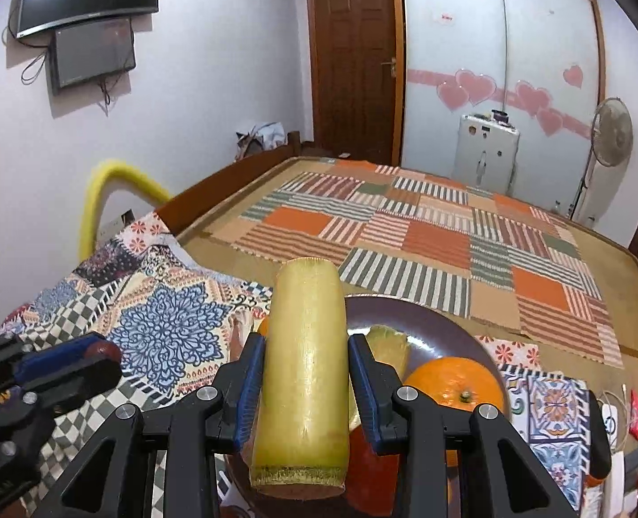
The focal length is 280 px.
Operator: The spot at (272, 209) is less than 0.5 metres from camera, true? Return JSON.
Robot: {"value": false}
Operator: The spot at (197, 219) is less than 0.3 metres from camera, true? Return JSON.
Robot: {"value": false}
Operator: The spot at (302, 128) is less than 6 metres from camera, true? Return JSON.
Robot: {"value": true}
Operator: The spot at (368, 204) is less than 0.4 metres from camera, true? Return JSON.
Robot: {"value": false}
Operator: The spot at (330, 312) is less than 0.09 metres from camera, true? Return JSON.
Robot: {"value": false}
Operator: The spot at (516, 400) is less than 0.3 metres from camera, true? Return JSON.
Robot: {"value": true}
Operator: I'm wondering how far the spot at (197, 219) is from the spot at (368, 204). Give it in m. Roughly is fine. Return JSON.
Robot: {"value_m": 0.53}
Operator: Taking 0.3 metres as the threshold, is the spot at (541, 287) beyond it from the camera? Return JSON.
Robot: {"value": true}
